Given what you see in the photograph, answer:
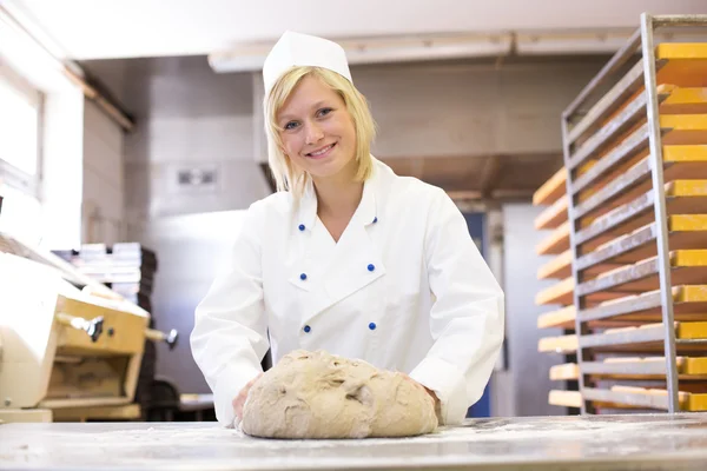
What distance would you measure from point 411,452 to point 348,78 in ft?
3.71

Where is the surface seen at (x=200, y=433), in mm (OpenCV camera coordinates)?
(-294, 383, 1504)

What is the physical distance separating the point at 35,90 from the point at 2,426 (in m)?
3.77

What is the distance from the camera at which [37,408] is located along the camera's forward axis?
305 centimetres

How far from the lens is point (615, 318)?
130 inches

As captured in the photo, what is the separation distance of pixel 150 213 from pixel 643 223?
3.94m

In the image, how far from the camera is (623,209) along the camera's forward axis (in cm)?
290

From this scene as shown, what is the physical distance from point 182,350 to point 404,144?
2.31 meters

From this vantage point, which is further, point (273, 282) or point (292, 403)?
point (273, 282)

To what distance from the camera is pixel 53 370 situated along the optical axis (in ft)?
11.7

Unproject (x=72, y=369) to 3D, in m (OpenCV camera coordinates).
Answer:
(-1.36, 0.65, 3.77)

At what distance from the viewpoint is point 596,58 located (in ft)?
17.1

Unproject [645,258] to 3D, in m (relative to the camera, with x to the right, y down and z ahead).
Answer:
(1.21, 0.09, 3.22)

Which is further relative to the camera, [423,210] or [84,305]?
[84,305]

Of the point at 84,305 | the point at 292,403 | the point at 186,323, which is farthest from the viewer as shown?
the point at 186,323

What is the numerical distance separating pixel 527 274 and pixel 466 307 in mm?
4315

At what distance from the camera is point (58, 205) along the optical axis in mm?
5133

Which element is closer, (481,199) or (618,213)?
(618,213)

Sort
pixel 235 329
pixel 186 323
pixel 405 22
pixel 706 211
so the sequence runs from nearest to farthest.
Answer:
pixel 235 329, pixel 706 211, pixel 405 22, pixel 186 323

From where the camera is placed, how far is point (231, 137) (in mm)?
6039

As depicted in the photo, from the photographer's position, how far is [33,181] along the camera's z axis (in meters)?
5.00

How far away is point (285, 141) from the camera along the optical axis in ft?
6.06

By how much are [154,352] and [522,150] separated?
2.71 metres
